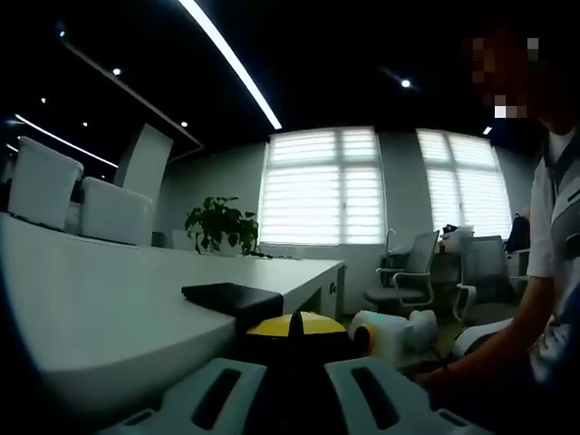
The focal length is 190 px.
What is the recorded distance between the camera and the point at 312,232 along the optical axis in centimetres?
242.4

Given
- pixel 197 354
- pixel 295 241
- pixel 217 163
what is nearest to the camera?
pixel 197 354

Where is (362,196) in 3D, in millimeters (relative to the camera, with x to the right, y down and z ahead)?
(860, -309, 2343)

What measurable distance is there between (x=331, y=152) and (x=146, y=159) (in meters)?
2.893

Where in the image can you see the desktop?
[100, 299]

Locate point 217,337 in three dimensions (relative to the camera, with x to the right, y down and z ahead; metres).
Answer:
(-0.032, 0.048, 0.063)

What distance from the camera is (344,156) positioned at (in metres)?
2.525

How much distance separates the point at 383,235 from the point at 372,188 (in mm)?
626

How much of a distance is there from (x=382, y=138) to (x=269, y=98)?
5.860 ft

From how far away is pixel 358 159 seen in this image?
2464mm

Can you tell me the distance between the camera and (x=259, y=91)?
191.0 centimetres

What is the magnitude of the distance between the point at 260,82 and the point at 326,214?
6.818 feet

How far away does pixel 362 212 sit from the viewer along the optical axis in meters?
2.301

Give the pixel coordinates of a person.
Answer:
[553, 272]

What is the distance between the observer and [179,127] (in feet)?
8.346

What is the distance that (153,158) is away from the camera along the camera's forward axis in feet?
7.793

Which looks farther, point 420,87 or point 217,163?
point 217,163

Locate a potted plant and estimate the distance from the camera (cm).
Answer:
(220, 225), 93.4 cm

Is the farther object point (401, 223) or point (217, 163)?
point (217, 163)

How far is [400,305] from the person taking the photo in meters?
1.132
